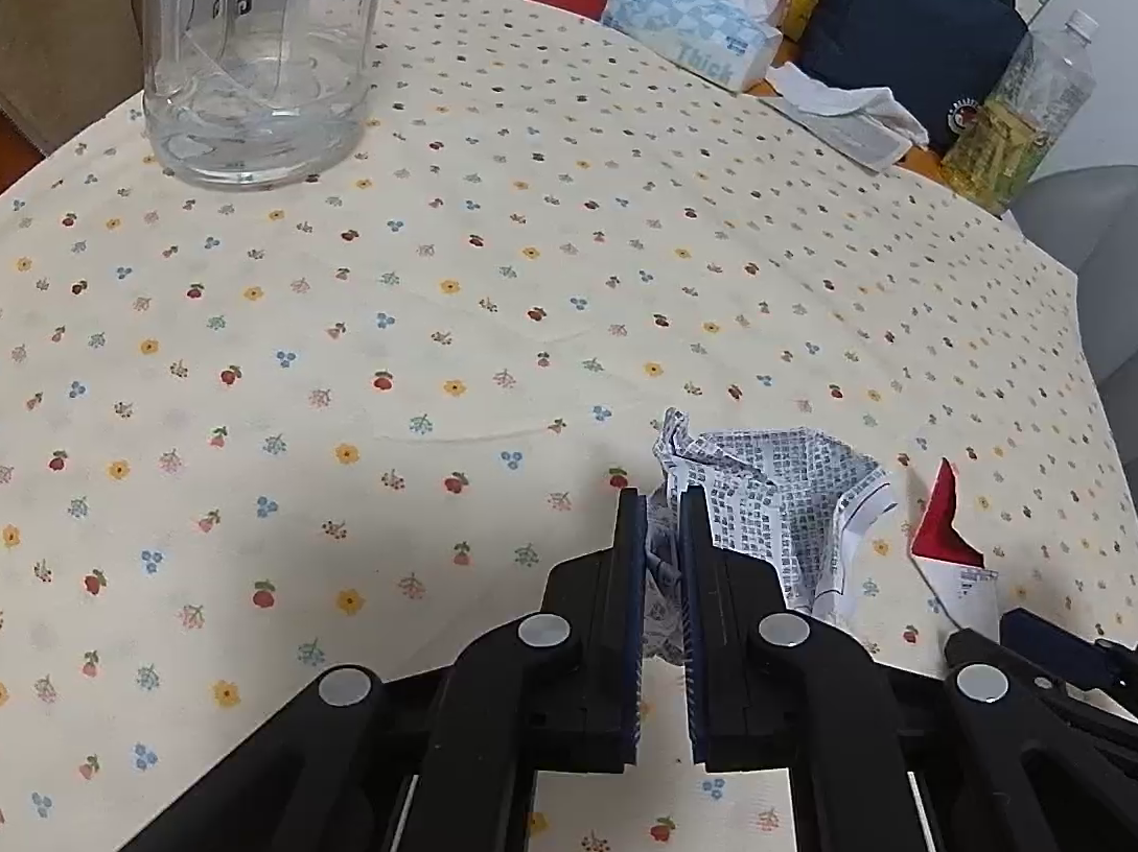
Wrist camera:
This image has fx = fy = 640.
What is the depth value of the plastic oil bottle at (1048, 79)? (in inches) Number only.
19.1
